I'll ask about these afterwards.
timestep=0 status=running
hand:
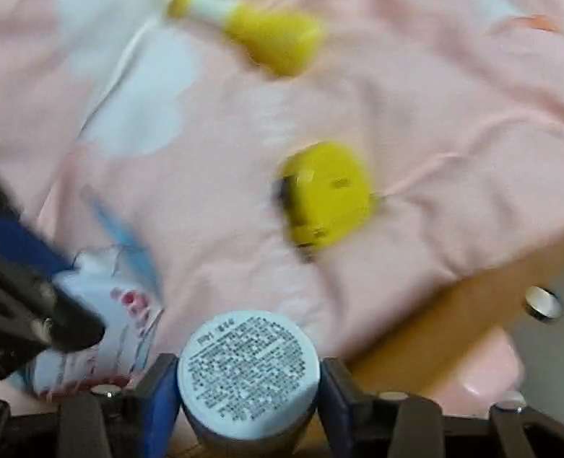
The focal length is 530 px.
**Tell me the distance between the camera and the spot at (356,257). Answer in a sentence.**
Judging by eye, the spot at (356,257) is 28.2 centimeters from the camera.

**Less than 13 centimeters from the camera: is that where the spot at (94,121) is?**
no

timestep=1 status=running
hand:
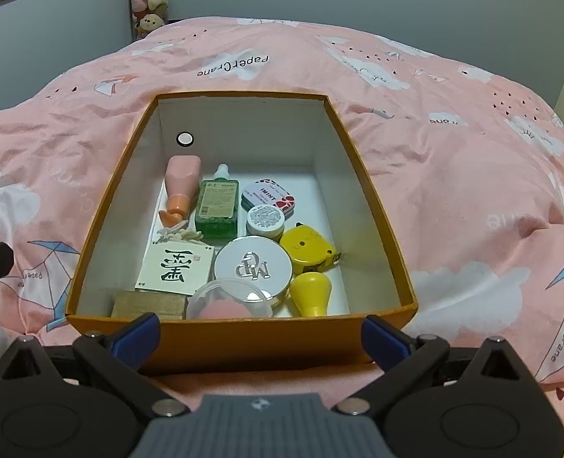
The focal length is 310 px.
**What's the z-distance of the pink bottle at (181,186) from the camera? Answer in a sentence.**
The pink bottle at (181,186) is at a depth of 34.5 centimeters.

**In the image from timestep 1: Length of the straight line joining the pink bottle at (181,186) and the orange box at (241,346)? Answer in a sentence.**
The orange box at (241,346) lies at a distance from the pink bottle at (181,186) of about 21.9 centimeters.

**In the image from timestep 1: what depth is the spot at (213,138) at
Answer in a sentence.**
The spot at (213,138) lies at roughly 39.6 centimeters from the camera.

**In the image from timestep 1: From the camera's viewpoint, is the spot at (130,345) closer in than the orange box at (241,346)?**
yes

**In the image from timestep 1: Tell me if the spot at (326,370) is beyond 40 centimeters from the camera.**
no

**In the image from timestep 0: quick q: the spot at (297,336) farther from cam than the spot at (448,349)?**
no

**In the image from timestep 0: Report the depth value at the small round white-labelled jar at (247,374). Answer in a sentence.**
The range from the camera to the small round white-labelled jar at (247,374) is 12.8 centimeters.

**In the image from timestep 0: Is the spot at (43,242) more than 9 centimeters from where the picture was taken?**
yes

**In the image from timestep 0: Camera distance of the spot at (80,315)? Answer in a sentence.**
Measured from the camera, the spot at (80,315) is 16.4 centimeters away.

